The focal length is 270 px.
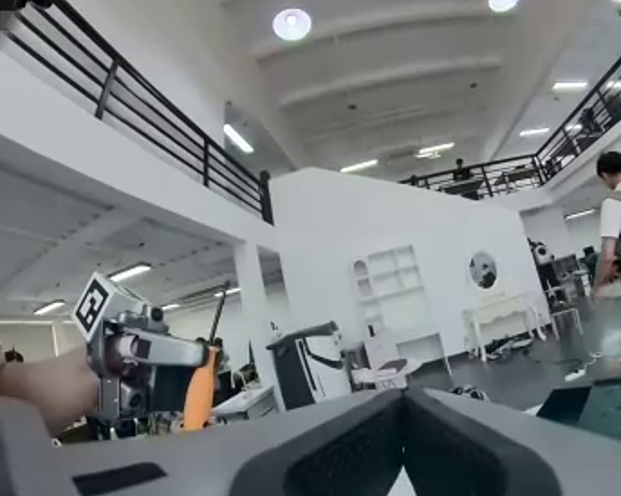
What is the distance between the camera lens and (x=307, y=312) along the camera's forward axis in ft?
13.169

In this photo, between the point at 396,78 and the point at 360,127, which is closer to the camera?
the point at 396,78

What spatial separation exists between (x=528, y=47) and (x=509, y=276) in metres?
4.834

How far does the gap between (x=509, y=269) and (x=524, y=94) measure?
4344mm

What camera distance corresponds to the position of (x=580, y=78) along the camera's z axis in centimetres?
386.3

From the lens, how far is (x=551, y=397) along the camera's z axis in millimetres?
457

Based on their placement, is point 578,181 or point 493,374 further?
point 578,181

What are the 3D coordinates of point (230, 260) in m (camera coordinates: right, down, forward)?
(-1.346, 0.204, 4.753)

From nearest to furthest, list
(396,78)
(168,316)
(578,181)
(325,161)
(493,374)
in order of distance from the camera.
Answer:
1. (493,374)
2. (578,181)
3. (396,78)
4. (168,316)
5. (325,161)

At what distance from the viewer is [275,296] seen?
6.402 meters

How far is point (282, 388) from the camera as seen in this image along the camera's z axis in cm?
272.4

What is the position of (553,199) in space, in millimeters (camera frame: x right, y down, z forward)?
(4985, -1124, 4170)

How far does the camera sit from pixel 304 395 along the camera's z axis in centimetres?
261.8

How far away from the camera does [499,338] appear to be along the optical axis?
9.912ft

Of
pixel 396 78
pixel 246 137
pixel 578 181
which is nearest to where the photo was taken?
pixel 578 181

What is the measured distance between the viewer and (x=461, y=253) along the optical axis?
345.8 cm

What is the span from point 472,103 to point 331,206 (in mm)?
5374

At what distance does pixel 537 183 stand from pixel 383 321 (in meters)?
4.904

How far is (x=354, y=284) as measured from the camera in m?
3.836

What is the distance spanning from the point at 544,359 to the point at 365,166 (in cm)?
752.2

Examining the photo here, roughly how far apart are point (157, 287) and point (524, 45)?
360.57 inches

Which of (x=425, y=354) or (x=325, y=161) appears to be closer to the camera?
(x=425, y=354)

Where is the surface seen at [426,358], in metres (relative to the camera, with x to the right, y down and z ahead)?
(1.502, 1.522, 3.289)
